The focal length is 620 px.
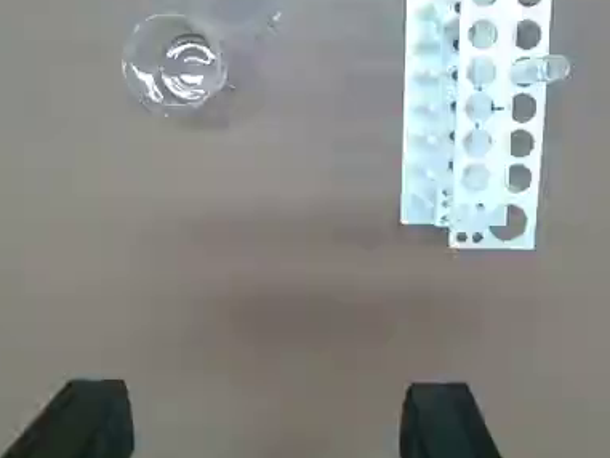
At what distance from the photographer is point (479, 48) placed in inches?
18.48

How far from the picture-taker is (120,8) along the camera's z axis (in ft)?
1.836

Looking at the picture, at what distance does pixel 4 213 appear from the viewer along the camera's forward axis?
60.2 cm

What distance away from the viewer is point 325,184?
0.593 metres

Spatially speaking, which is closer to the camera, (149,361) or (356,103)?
(356,103)

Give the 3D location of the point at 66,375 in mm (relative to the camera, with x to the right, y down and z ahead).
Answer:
(-243, 149, 638)

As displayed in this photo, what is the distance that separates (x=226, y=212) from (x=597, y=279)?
371 mm

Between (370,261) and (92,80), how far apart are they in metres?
0.316

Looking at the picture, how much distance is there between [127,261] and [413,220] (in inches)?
11.11

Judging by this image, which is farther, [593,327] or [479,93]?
[593,327]

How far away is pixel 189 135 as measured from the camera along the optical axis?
0.584 metres

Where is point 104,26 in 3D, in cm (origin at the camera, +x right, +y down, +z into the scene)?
(-18.5, -18.7, 56.3)

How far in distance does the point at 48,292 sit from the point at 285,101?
301 millimetres

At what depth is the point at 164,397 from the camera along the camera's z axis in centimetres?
64.2

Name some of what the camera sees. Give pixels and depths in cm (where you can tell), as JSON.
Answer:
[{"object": "beaker", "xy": [175, 66]}, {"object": "test tube", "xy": [541, 69], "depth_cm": 41.1}, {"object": "rack", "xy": [477, 108], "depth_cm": 48.0}]

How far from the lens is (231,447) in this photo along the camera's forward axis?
654 millimetres

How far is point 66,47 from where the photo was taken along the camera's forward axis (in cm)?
56.7

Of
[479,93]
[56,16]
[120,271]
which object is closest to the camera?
[479,93]
